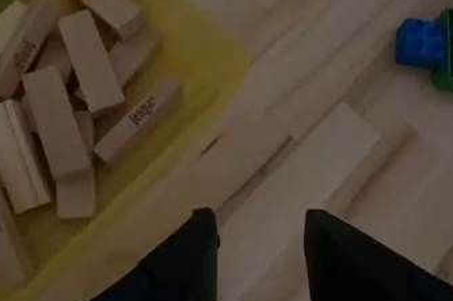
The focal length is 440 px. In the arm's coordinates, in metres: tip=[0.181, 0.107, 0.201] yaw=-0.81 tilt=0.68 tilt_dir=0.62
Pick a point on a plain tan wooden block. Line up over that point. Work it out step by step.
Plain tan wooden block: at (145, 114)
Going straight down, the gripper lands at: (208, 278)
Error right in the image ~ -0.047 m
Error up in the image ~ 0.107 m
Image right, in the arm's axes = (cos(yaw), sin(yaw)) = (cos(-0.81), sin(-0.81)) = (0.689, -0.724)
Image up, in the arm's axes = (-sin(yaw), cos(yaw)) = (0.724, 0.689)
Move = error right * image right + error up * image up = -0.047 * (0.689, -0.724) + 0.107 * (0.724, 0.689) = (0.045, 0.108) m
Target = tip + move = (0.181, 0.107) + (0.045, 0.108) = (0.226, 0.215) m
Distance to move = sqrt(0.045**2 + 0.108**2) = 0.117 m
Lined up already (within 0.02 m)? 0.117 >= 0.02, so no
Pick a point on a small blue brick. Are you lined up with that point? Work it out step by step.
Small blue brick: at (419, 46)
Going straight down, the gripper lands at: (208, 278)
Error right in the image ~ 0.163 m
Error up in the image ~ 0.176 m
Image right, in the arm's axes = (cos(yaw), sin(yaw)) = (cos(-0.81), sin(-0.81)) = (0.689, -0.724)
Image up, in the arm's axes = (-sin(yaw), cos(yaw)) = (0.724, 0.689)
Move = error right * image right + error up * image up = 0.163 * (0.689, -0.724) + 0.176 * (0.724, 0.689) = (0.240, 0.003) m
Target = tip + move = (0.181, 0.107) + (0.240, 0.003) = (0.421, 0.110) m
Distance to move = sqrt(0.240**2 + 0.003**2) = 0.240 m
Lined up (within 0.02 m)? 0.240 >= 0.02, so no
